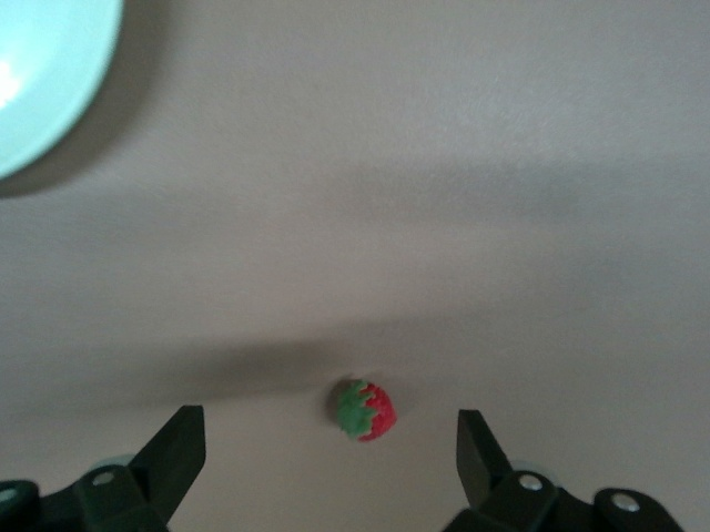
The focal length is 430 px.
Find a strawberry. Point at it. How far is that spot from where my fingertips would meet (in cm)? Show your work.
Where the fingertips would meet: pixel (331, 433), depth ≈ 16.4 cm
Strawberry: pixel (364, 411), depth ≈ 23.3 cm
Forward = object depth − fingertip depth = 23.3 − 16.4 = 6.9 cm
Right of the fingertips ≈ 1.4 cm
Down from the fingertips ≈ 1.4 cm
Total distance = √(forward² + right² + down²) = √(6.9² + 1.4² + 1.4²) = 7.2 cm
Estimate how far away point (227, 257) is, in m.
0.221
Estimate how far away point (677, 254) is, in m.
0.259
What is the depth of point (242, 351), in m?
0.234
